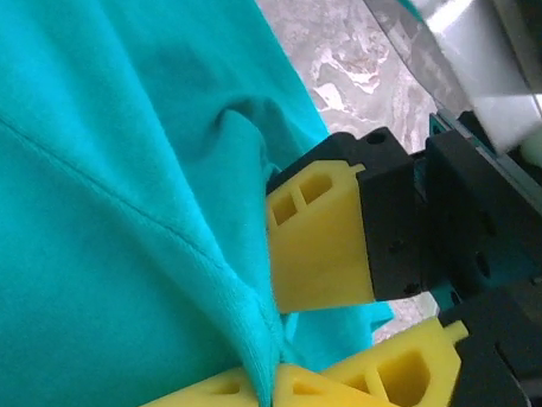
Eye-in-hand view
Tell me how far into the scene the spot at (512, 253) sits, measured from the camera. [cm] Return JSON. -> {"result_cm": 10.4}
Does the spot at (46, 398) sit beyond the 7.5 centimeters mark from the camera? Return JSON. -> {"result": true}
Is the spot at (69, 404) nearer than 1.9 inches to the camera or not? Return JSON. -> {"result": false}
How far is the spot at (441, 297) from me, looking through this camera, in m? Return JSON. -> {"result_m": 0.155}
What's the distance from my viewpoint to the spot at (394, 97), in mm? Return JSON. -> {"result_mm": 428}
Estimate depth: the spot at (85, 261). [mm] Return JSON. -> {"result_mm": 101}
